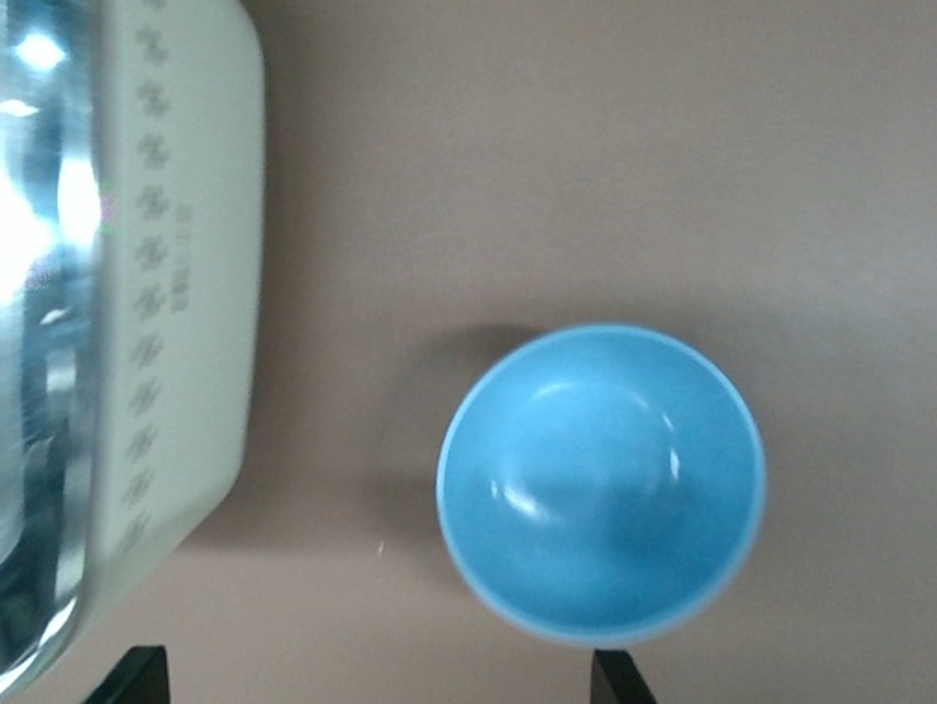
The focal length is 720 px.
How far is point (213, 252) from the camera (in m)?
0.247
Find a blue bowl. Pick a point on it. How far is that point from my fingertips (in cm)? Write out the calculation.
Where the fingertips would meet: at (379, 692), depth ≈ 16.4 cm
Blue bowl: at (600, 478), depth ≈ 33.6 cm
Ahead = object depth - fingertip depth = 33.6 - 16.4 = 17.2 cm
Right of the fingertips ≈ 9.3 cm
Down from the fingertips ≈ -3.5 cm
Distance = √(ahead² + right² + down²) = √(17.2² + 9.3² + (-3.5)²) = 19.9 cm
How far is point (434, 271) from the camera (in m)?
0.334
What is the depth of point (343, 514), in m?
0.355
